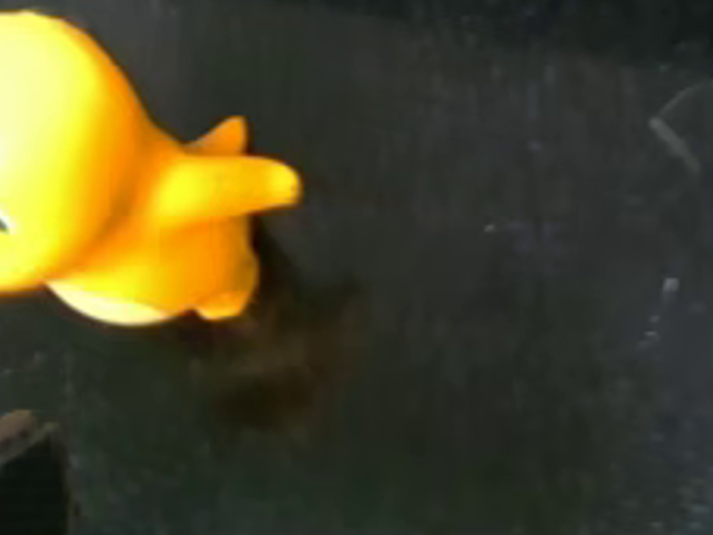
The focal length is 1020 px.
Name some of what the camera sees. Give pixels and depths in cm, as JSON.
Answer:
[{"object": "orange rubber duck", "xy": [60, 201], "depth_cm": 25.0}]

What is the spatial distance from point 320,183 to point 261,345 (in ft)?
0.203

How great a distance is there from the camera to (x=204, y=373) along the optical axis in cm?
35.1

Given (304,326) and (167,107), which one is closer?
(304,326)

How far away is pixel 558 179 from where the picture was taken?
1.145ft

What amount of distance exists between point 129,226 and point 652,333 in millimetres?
166

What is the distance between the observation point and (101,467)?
1.140ft

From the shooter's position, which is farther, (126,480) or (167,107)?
(167,107)

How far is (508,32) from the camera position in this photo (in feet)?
1.228

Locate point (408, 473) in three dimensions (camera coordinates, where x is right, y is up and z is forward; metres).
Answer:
(0.018, -0.064, 0.325)

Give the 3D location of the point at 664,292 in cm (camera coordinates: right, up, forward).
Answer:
(10.2, -0.8, 32.7)

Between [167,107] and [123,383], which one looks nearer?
[123,383]

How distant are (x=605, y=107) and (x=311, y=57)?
11.4 cm

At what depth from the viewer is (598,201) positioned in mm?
343

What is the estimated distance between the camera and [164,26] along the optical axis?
0.408 meters

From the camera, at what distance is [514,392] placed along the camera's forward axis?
327 mm

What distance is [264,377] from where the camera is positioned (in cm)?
34.6

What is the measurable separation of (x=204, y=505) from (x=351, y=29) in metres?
0.180
